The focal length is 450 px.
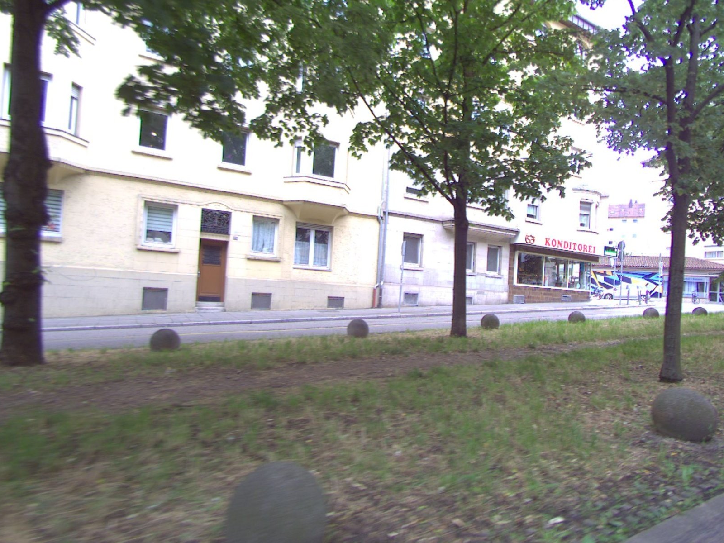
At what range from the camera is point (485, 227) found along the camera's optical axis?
2300cm

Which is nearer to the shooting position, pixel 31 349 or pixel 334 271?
pixel 31 349

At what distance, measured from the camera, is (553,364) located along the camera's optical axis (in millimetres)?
6485

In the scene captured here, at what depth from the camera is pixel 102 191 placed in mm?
15661

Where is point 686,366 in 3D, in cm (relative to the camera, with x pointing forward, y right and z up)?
(647, 490, -138)

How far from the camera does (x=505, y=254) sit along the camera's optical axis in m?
24.6

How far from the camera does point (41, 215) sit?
6484mm

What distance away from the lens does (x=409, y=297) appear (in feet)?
70.3

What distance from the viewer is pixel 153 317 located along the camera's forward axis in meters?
14.5

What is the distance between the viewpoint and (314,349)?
7.75 metres

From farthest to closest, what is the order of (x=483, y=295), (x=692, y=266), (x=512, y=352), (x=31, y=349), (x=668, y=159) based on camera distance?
(x=692, y=266)
(x=483, y=295)
(x=512, y=352)
(x=31, y=349)
(x=668, y=159)

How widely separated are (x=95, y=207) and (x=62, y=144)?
6.74 feet

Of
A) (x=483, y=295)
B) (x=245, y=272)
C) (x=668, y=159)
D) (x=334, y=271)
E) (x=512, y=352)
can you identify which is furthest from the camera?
(x=483, y=295)

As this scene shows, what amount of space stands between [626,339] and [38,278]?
10.2 m

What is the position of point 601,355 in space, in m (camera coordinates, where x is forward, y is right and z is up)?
(7.09, 3.93, -1.33)

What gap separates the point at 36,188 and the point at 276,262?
12102mm

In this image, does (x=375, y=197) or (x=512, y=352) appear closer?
(x=512, y=352)

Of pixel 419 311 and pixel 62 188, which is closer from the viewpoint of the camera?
pixel 62 188

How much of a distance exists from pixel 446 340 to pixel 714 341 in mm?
5434

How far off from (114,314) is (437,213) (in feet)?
47.6

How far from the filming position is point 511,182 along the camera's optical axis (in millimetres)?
8431

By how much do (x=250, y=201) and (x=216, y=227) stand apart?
313 centimetres

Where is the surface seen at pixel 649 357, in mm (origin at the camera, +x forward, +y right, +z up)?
(6975, 4660, -1345)
